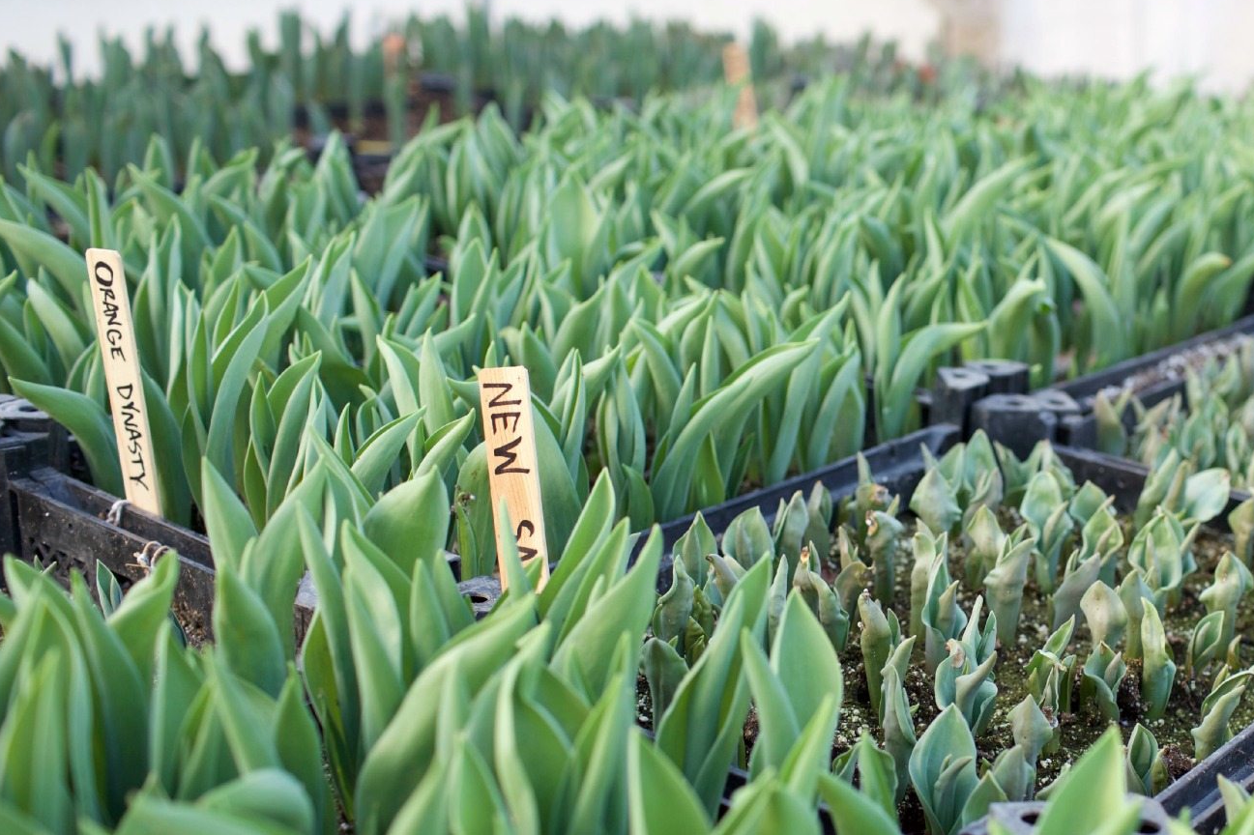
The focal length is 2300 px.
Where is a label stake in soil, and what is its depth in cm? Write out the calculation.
Location: (123, 377)
Edges: (100, 249), (148, 514)
Apparent size = sqrt((148 - 100)**2 + (514 - 249)**2) = 269 px
Physical size ~ 16.0 cm
Distance = focal length * physical size / apparent size = 2300 * 16.0 / 269 = 136.8 cm
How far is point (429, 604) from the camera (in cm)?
113.6
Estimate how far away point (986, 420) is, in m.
1.598
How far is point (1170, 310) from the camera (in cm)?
187.6
